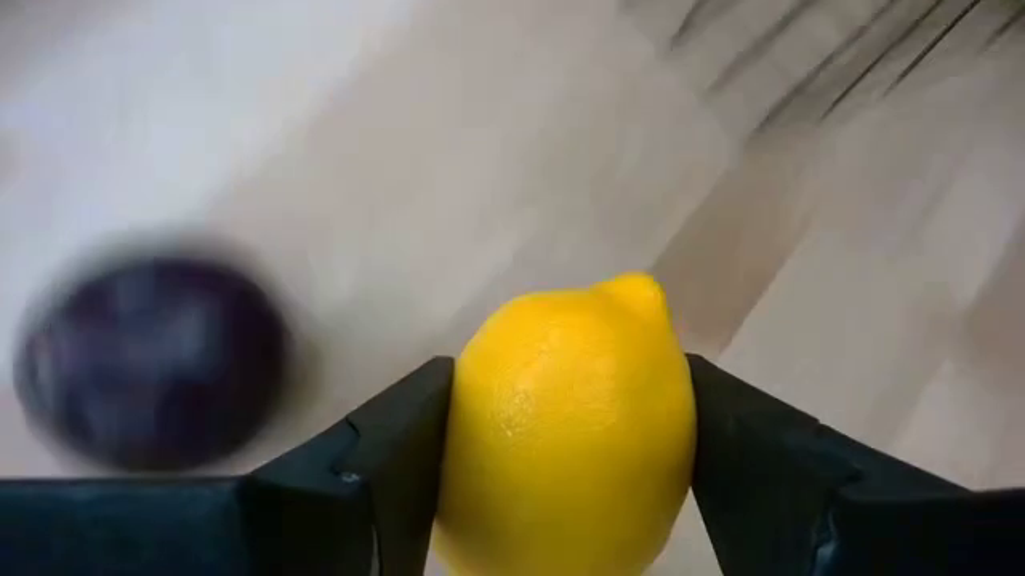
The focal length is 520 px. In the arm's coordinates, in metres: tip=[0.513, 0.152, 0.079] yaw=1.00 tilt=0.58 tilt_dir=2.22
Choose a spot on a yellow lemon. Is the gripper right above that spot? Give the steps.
Yellow lemon: pixel (569, 416)
Where the gripper would land: (564, 383)
Offset right in the picture: about -0.008 m
Offset up in the picture: about -0.005 m
Picture right, in the arm's axes = (cos(yaw), sin(yaw)) = (cos(1.00), sin(1.00)) = (0.540, 0.841)
Picture up, in the arm's axes = (-sin(yaw), cos(yaw)) = (-0.841, 0.540)
Move = offset right * picture right + offset up * picture up = -0.008 * (0.540, 0.841) + (-0.005) * (-0.841, 0.540) = (0.000, -0.009) m
Goal = tip + move = (0.513, 0.152) + (0.000, -0.009) = (0.513, 0.143) m
Length of the move = sqrt(0.000^2 + (-0.009)^2) = 0.009 m
Lined up (within 0.02 m)? 0.009 < 0.02, so yes
